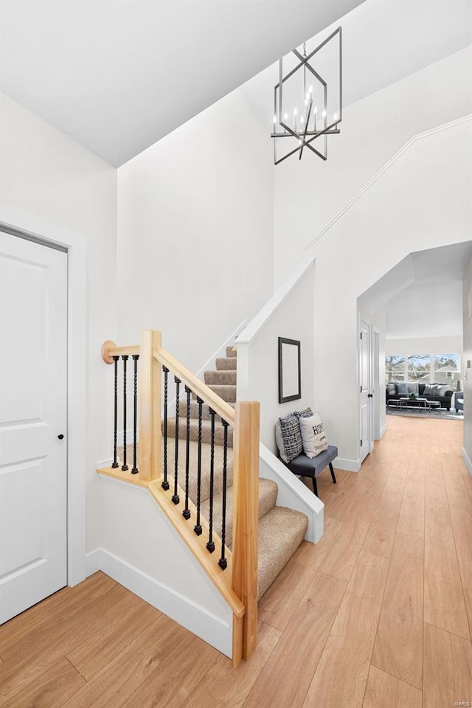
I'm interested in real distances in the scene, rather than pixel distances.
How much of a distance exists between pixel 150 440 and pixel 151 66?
1.90 meters

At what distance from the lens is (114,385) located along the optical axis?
2150 millimetres

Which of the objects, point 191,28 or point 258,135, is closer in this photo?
point 191,28

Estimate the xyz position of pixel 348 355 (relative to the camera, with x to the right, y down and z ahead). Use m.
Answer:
(1.48, 0.02, 4.12)

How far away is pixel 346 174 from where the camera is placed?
15.6 ft

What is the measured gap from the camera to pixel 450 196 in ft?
11.3

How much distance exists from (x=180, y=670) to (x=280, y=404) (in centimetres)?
231

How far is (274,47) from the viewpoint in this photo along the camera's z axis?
1453mm

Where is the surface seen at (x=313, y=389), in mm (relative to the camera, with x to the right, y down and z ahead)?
(1074, 494, 4320)

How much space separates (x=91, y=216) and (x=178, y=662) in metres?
2.50

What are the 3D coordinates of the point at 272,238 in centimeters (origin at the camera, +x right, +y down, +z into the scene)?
(64, -203, 550)

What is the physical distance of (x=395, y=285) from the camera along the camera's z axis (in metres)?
4.56

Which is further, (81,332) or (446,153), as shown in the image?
(446,153)

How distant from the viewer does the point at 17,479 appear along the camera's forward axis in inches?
67.6

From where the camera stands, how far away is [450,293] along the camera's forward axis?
611 centimetres

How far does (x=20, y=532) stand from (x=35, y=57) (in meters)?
2.37

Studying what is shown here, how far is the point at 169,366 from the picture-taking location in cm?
176

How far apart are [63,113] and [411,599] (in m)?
3.40

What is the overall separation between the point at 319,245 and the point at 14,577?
14.8 feet

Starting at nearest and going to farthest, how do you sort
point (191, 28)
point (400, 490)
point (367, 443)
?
1. point (191, 28)
2. point (400, 490)
3. point (367, 443)

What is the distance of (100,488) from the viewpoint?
2.07 m

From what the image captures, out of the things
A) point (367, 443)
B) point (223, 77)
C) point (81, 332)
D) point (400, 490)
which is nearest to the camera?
point (223, 77)

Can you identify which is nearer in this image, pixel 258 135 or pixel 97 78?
pixel 97 78
